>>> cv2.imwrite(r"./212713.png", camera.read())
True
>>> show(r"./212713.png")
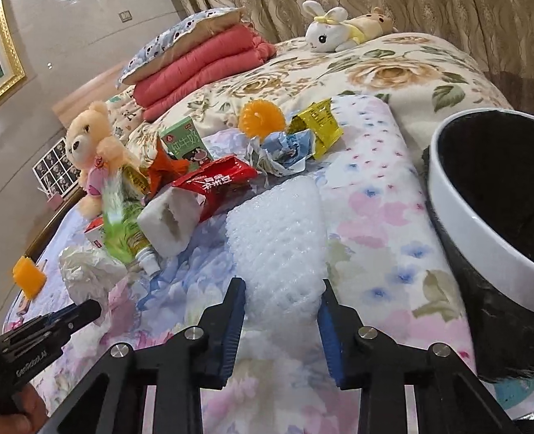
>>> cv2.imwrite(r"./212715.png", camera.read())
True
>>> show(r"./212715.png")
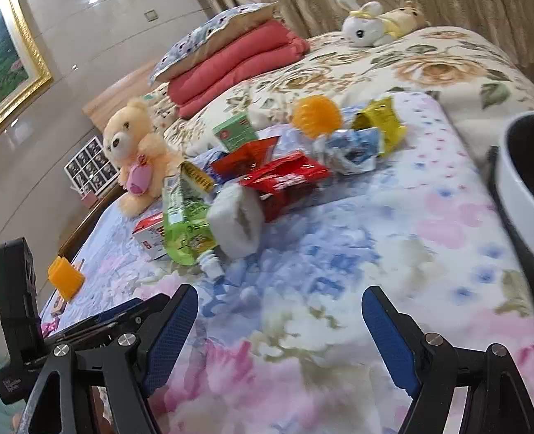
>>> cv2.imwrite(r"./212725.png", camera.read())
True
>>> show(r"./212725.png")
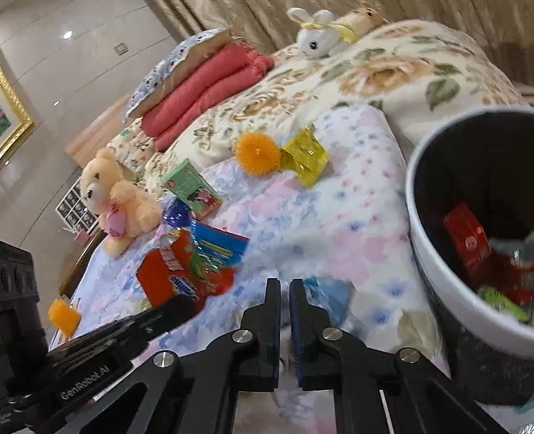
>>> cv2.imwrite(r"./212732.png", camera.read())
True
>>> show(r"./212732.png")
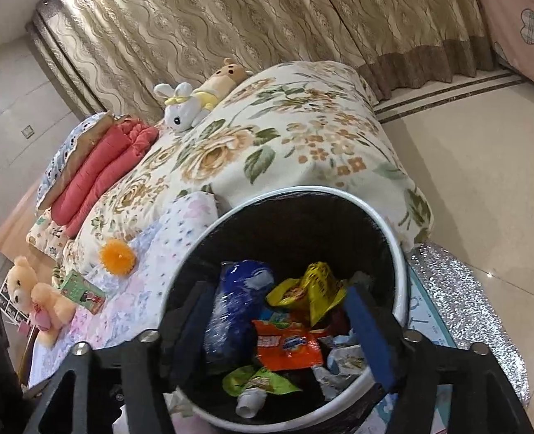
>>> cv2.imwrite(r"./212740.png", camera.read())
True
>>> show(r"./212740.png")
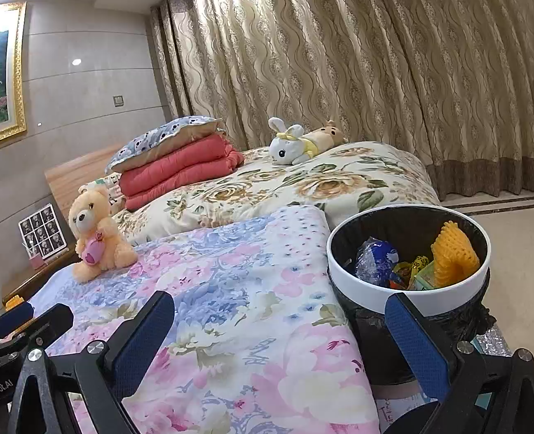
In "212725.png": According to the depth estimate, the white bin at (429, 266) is 11.4 cm from the camera.
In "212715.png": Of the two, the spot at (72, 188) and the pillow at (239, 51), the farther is the spot at (72, 188).
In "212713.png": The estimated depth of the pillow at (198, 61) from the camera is 79.6 cm.
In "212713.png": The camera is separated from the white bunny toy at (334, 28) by 59.7 cm.
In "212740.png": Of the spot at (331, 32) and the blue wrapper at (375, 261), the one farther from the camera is the spot at (331, 32).
